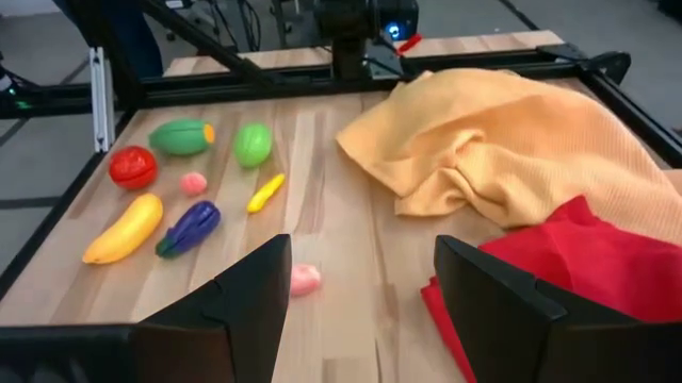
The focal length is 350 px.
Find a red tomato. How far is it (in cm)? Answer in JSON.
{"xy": [133, 169], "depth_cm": 40.9}
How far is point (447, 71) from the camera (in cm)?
47.4
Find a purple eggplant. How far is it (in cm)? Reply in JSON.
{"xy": [197, 222], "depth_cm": 35.4}
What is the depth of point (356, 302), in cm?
30.6
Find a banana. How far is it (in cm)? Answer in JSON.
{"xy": [131, 230], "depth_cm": 35.4}
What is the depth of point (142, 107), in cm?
56.4
